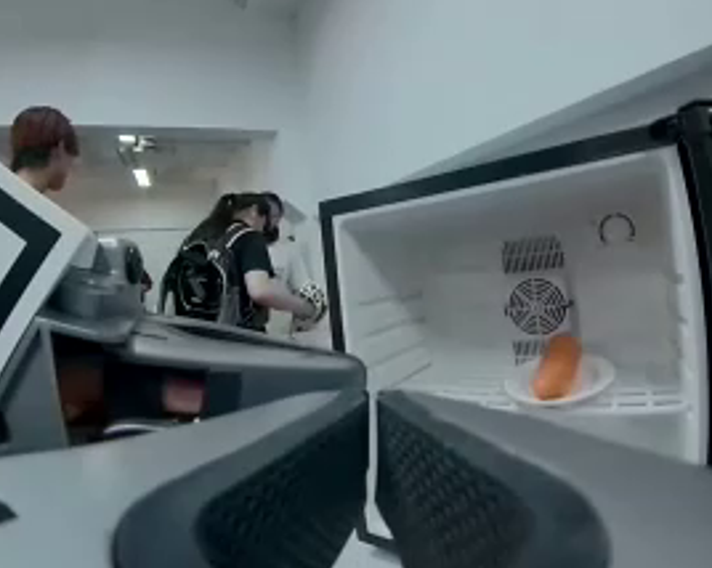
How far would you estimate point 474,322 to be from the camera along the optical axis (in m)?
0.610

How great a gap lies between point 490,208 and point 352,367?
33.2cm

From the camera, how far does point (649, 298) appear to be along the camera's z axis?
1.485 feet

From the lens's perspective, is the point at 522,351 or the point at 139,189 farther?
the point at 139,189

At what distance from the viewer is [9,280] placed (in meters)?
0.099

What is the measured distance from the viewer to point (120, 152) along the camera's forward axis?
12.149ft

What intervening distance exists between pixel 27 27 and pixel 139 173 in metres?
2.234

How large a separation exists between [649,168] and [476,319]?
1.168ft

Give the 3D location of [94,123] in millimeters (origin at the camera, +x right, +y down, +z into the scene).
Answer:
(-1657, -939, 2116)

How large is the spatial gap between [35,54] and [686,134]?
312.0 cm

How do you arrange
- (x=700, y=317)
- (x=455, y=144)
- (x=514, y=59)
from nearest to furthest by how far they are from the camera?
(x=700, y=317), (x=514, y=59), (x=455, y=144)

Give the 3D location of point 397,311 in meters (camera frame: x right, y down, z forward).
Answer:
(0.058, 0.040, 0.573)

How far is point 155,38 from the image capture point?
2.209 metres

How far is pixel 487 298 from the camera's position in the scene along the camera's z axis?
592 millimetres

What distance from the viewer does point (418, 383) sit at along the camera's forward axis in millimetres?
591

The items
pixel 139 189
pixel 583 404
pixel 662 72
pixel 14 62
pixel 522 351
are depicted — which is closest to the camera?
pixel 583 404

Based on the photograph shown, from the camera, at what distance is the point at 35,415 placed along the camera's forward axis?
10.4 cm

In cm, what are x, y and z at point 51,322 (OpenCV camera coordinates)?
(-9.0, 1.5, 10.5)

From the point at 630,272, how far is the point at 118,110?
9.010 feet

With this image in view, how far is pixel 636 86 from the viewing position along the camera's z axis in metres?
0.737

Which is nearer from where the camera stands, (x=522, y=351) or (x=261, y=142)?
(x=522, y=351)

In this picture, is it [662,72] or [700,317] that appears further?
[662,72]

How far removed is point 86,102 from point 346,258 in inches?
100.58
